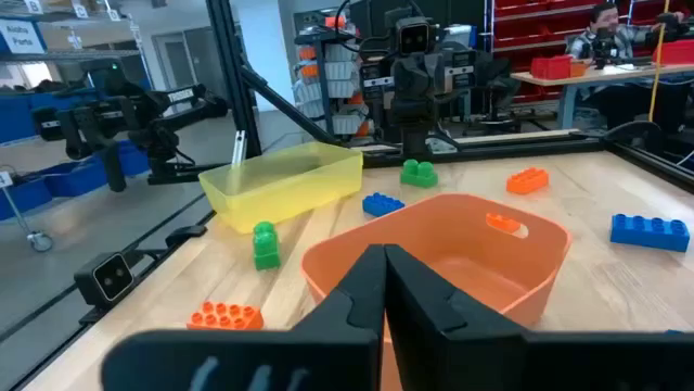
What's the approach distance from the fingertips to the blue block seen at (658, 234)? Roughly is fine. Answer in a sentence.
Along the gripper's pointing direction, the blue block seen at (658, 234) lies ahead of the fingertips by 231mm.
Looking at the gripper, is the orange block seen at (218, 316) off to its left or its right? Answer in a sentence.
From the hand's current position, the orange block seen at (218, 316) is to the left.
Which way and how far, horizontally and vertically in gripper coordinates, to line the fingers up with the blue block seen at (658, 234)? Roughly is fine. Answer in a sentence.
The in-plane displacement from the gripper axis to the blue block seen at (658, 234) amounts to 315mm right and 108mm down.
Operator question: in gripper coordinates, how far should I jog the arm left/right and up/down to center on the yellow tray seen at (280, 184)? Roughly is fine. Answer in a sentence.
To line the gripper up with the yellow tray seen at (280, 184) in its own frame, it should move 115mm left and 114mm down.
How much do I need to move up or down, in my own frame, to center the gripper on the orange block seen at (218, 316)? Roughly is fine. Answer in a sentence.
The up/down move of the end effector in its own frame that lines it up with the orange block seen at (218, 316) is 168mm down.
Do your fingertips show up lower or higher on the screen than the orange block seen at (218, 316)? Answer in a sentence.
The fingertips are higher in the photo.
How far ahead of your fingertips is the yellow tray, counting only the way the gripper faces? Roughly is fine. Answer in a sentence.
The gripper's remaining advance to be level with the yellow tray is 411mm.
